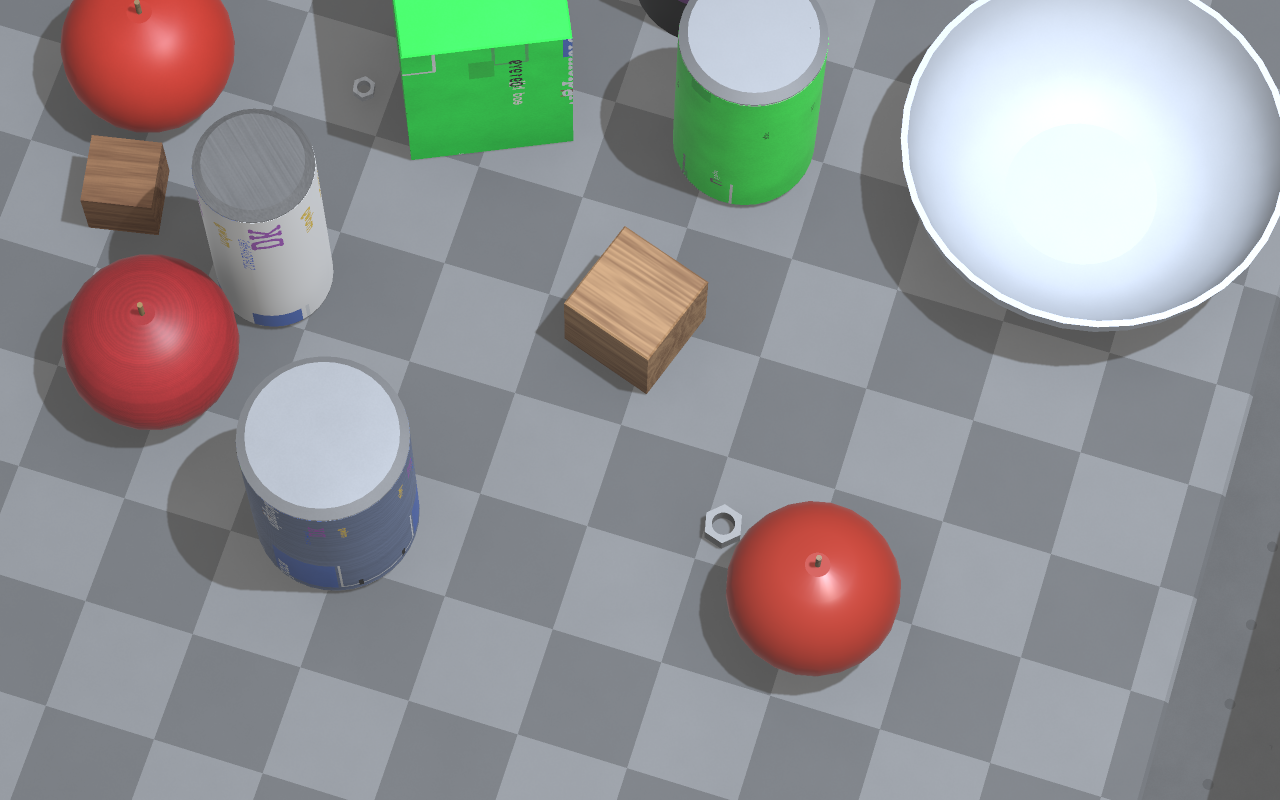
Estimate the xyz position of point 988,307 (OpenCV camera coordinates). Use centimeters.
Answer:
(16.1, -4.3, 178.8)

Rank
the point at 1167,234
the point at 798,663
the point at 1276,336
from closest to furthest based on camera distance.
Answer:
1. the point at 798,663
2. the point at 1167,234
3. the point at 1276,336

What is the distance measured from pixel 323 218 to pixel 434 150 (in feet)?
0.328

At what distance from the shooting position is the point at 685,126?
69.04 inches

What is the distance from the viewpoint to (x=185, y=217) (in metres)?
1.798

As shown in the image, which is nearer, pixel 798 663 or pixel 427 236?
pixel 798 663

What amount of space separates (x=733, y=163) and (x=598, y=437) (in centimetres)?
13.9

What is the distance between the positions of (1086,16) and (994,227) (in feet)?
0.352

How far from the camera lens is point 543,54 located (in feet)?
5.637

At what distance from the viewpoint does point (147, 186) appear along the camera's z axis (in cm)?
176.7

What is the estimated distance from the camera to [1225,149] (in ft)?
5.879

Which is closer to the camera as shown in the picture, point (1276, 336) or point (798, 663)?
point (798, 663)

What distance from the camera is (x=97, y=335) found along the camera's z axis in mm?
1705

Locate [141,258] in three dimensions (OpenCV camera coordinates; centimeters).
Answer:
(-22.2, -6.3, 172.6)

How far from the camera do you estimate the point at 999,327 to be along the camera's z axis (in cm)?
178.5

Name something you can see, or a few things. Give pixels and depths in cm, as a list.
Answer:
- can (748, 95): 169.0 cm

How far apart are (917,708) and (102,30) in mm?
476

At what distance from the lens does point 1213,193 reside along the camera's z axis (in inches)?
70.56
